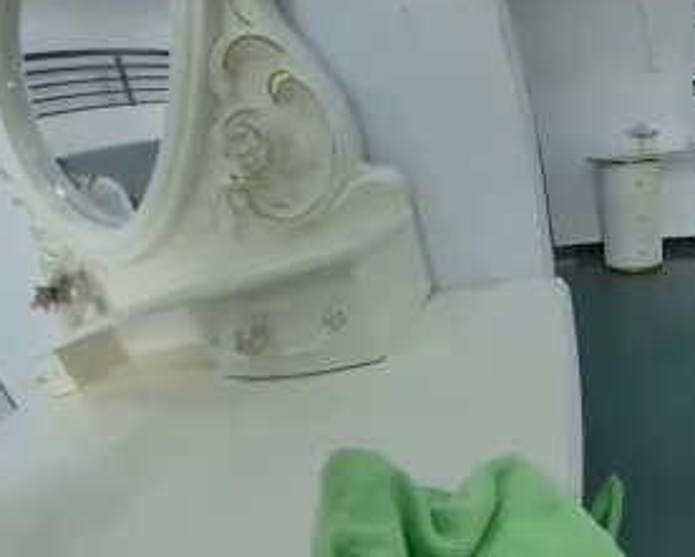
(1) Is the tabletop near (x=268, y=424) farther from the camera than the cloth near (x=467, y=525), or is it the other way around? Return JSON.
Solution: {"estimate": "tabletop"}
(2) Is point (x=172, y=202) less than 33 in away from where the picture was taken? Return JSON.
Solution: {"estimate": true}
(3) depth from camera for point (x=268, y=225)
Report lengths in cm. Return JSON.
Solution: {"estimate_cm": 40.1}
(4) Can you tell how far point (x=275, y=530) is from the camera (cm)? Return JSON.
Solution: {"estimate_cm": 14.5}
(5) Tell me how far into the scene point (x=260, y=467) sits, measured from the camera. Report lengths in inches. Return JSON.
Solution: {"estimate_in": 7.7}
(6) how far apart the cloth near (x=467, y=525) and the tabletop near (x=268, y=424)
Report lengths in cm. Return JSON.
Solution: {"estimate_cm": 17.0}
